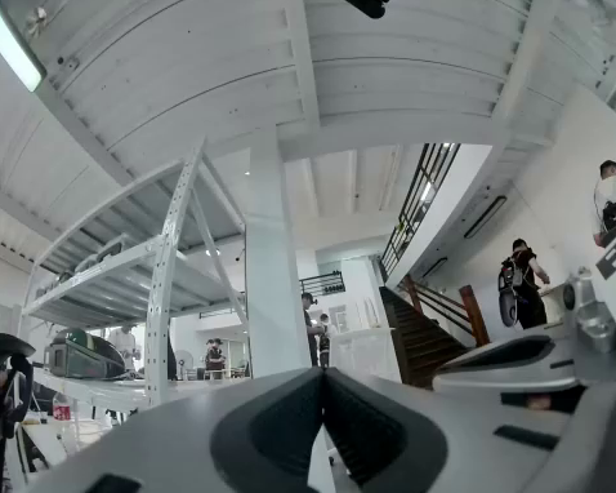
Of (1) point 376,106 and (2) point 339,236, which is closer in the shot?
(1) point 376,106

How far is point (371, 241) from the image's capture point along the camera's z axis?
6071 millimetres

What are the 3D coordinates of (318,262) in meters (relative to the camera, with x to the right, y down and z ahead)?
(0.356, 0.522, 6.305)

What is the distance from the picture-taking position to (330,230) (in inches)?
240.83

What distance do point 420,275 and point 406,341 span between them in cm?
238.1

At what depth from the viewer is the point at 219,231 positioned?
1.130 m

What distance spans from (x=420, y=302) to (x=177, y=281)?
191.86 inches

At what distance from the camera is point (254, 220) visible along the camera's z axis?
1054 millimetres

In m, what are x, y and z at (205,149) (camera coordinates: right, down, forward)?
(-0.437, -0.426, 0.763)

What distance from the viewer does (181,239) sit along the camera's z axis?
1111mm

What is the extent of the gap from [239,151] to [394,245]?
15.118 ft

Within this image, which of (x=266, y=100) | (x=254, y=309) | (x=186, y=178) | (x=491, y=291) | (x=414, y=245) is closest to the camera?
(x=186, y=178)

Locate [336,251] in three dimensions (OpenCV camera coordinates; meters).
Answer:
(0.942, 0.138, 6.274)

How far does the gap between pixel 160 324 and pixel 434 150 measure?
412.9 cm

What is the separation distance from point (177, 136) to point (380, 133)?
1.734m

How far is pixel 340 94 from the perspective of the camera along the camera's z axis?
143.2 centimetres

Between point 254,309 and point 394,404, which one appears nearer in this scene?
point 394,404

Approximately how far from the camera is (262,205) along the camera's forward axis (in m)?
1.098

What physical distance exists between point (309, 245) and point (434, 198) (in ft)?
12.842

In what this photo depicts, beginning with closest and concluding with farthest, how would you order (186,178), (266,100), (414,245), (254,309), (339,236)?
(186,178) < (254,309) < (266,100) < (414,245) < (339,236)

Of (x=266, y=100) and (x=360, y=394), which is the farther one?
(x=266, y=100)

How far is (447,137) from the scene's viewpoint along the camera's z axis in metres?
1.514

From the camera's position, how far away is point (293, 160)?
163.4 centimetres
